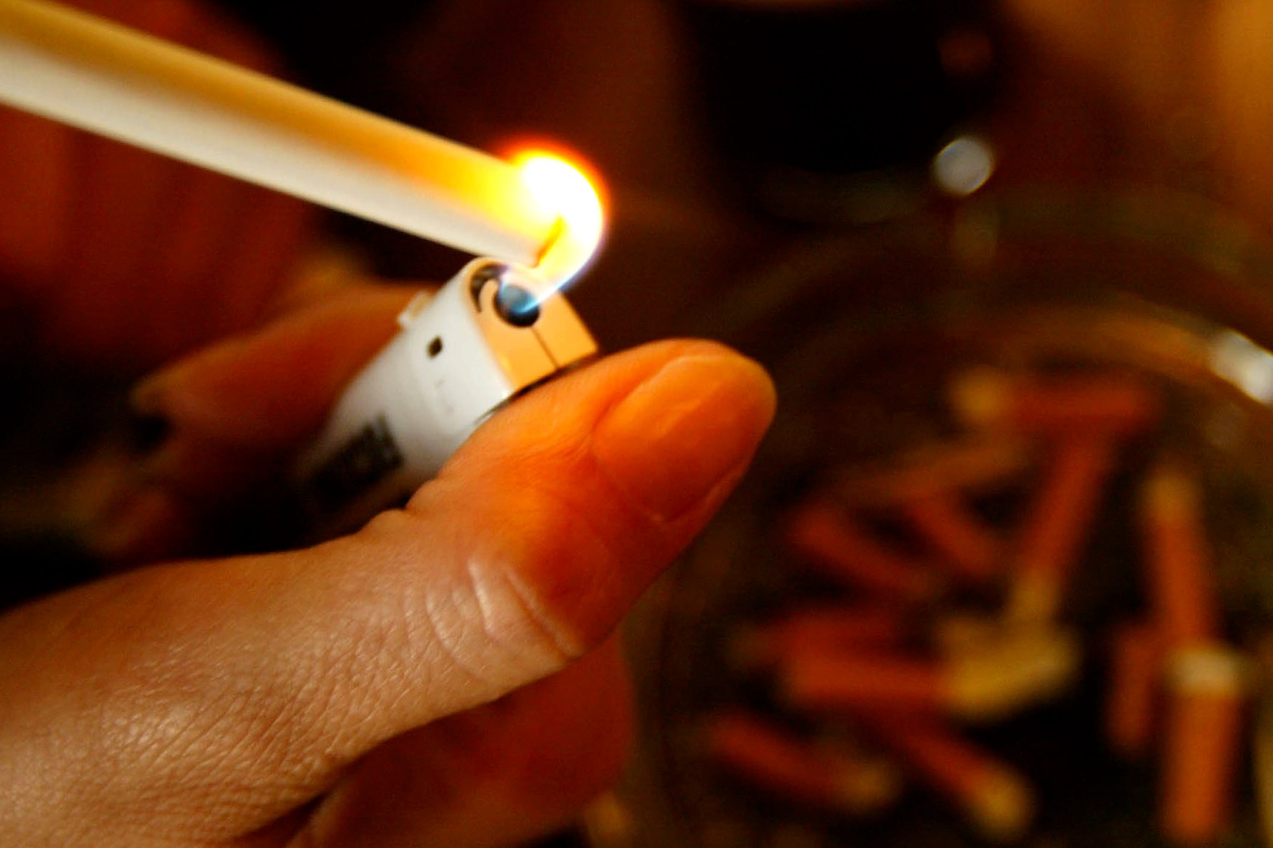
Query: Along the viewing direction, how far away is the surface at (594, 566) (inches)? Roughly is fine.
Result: Somewhere near 4 inches.
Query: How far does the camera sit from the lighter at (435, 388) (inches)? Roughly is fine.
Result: It's about 5 inches away.
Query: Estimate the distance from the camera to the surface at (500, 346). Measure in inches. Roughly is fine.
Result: The surface at (500, 346) sits about 4 inches away.
